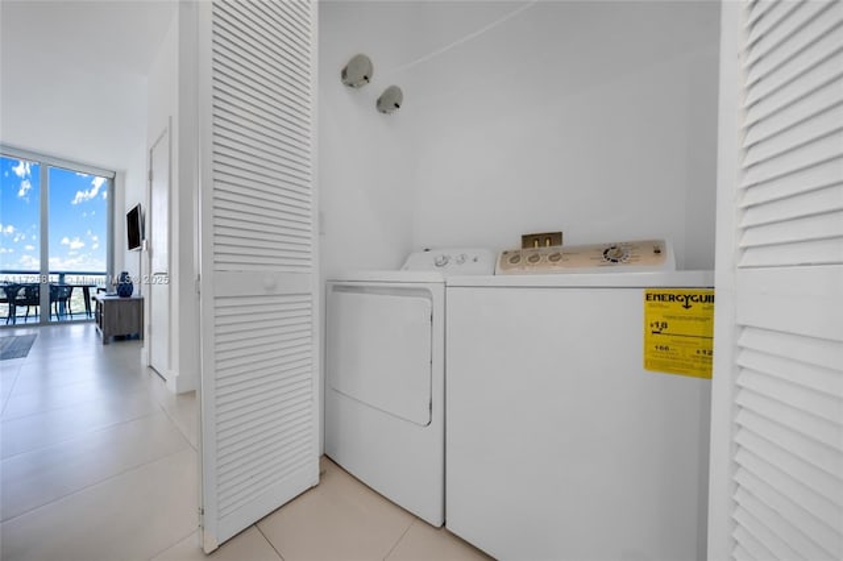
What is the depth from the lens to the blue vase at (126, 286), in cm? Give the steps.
Opposite edges: (125, 271), (125, 297)
Actual size across the view ≈ 38.8 cm
Size in the image = 297 − 271 = 26 px
Focal length ≈ 290 px
Depth = focal length × actual size ÷ size in the image = 290 × 38.8 ÷ 26 = 432.8 cm
